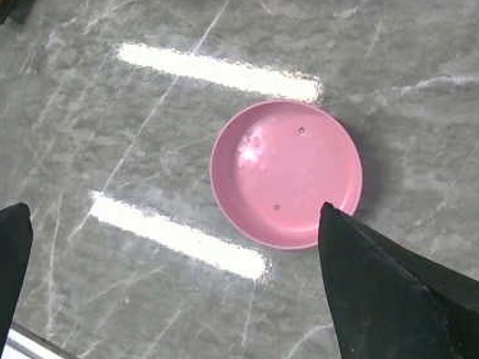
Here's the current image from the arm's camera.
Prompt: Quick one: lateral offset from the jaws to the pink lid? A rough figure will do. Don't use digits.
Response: Right by three inches.

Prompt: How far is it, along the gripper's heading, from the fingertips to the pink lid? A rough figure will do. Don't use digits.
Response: Six inches.

